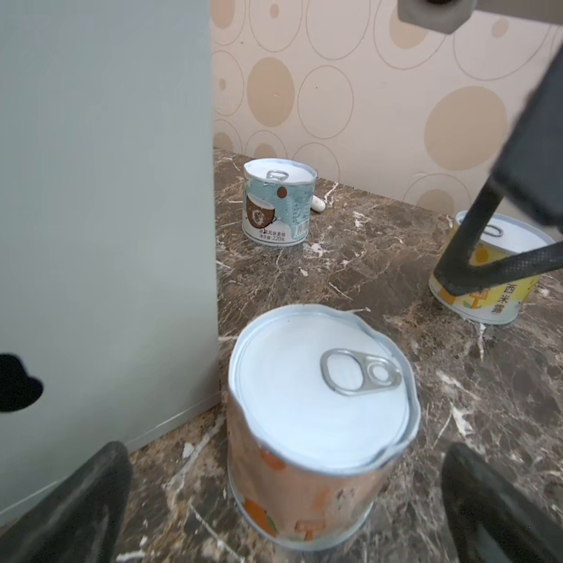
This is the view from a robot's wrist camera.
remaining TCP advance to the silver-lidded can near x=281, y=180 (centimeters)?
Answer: 24.8 centimetres
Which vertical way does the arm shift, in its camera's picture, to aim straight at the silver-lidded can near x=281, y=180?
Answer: up
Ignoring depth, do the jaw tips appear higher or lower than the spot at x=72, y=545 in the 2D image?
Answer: higher
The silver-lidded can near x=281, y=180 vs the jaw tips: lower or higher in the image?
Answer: higher
